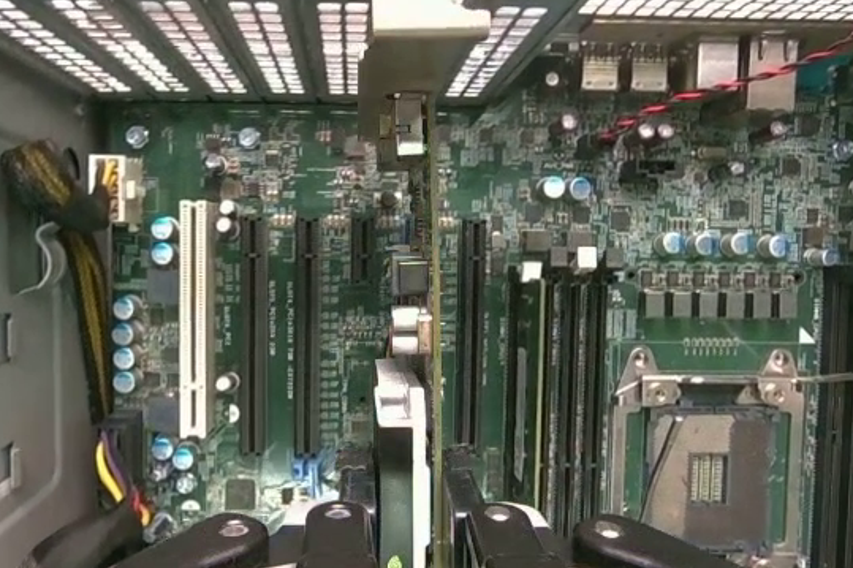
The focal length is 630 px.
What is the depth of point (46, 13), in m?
0.14
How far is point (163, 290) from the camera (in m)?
0.23
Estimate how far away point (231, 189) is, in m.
0.23
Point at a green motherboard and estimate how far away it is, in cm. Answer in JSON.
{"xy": [608, 208], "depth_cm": 23.7}
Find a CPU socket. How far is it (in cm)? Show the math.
Pixel: (703, 462)
Edge pixels: (611, 456), (801, 460)
Span in the image = √((801 - 611)² + (460 - 456)²) = 190 px
True span ≈ 7.6 cm
Depth = focal length · true span / span in the image = 630 · 7.6 / 190 = 25.2 cm
